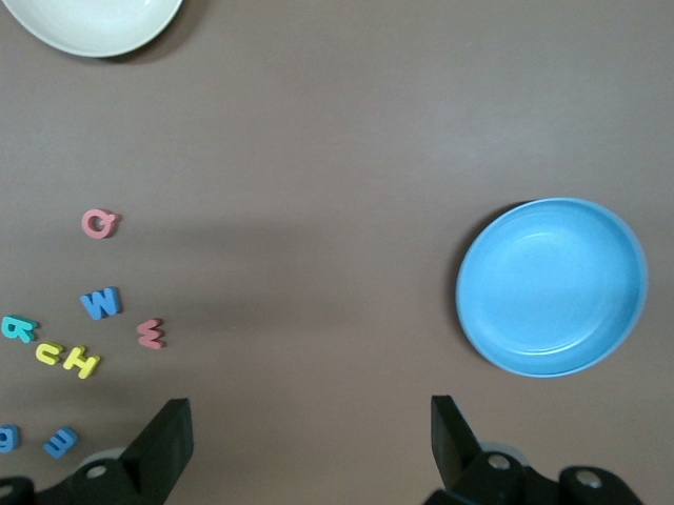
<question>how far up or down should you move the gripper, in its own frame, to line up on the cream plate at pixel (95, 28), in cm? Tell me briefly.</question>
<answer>The gripper should go 25.9 centimeters up.</answer>
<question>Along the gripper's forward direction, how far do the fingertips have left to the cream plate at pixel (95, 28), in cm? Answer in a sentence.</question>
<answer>The cream plate at pixel (95, 28) lies ahead of the gripper tips, along the gripper axis, by 28.1 centimeters.</answer>
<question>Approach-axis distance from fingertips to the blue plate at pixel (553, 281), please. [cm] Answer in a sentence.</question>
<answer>The gripper's remaining advance to be level with the blue plate at pixel (553, 281) is 28.3 centimeters.</answer>
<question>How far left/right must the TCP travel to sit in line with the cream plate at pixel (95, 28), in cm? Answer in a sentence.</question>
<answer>The left-right offset of the cream plate at pixel (95, 28) with respect to the end effector is 23.5 centimeters left.</answer>
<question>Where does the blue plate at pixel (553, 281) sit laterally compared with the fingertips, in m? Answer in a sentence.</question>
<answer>The sideways correction needed to align the end effector with the blue plate at pixel (553, 281) is 0.250 meters right.</answer>
